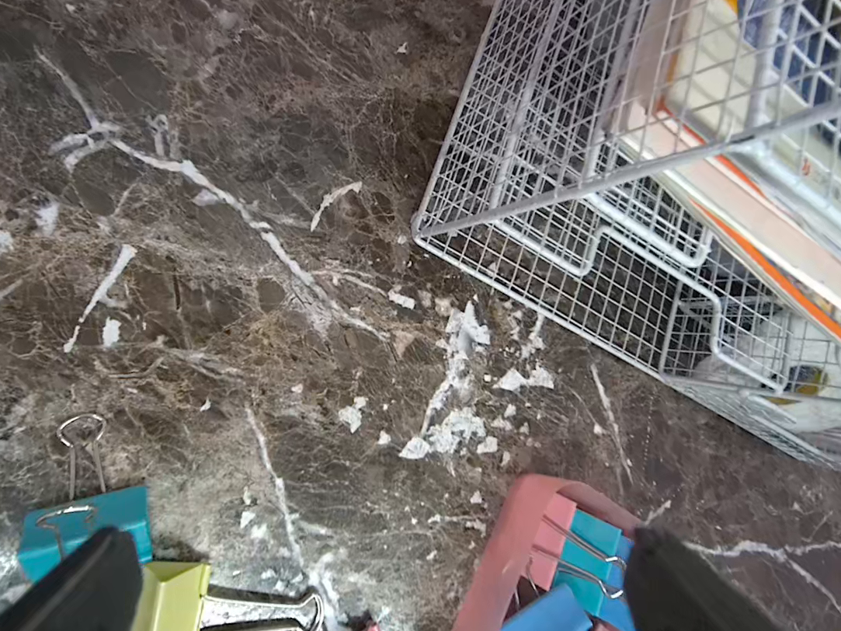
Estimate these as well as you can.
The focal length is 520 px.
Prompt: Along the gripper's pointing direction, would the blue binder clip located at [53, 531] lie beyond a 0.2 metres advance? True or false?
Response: False.

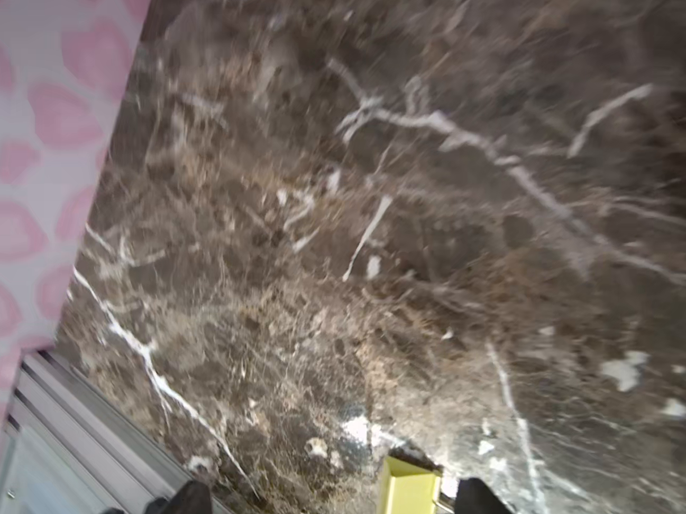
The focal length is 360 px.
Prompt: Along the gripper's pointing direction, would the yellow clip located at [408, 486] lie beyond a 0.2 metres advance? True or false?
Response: False.

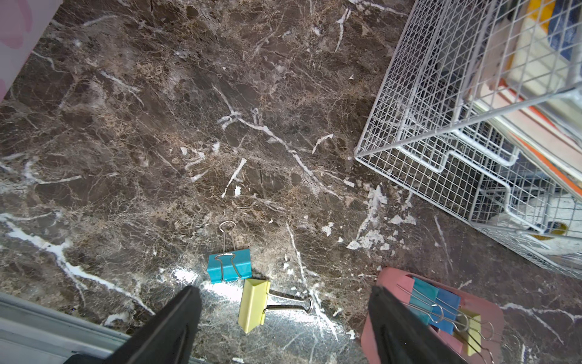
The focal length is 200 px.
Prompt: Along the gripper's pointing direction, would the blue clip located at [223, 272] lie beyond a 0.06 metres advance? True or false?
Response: True.

